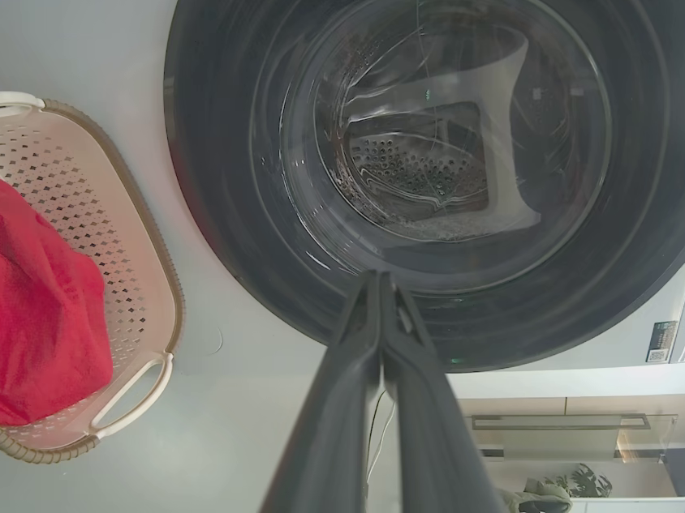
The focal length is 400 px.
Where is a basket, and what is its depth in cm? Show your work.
Position in the image: (24, 134)
Opposite edges: (18, 93), (18, 458)
Size in the image = 458 - 93 = 365 px
True size ≈ 28.8 cm
Depth = focal length × true size / size in the image = 400 × 28.8 / 365 = 31.6 cm
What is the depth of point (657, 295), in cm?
36.8
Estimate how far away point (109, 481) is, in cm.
50.9
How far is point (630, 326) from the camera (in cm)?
39.4
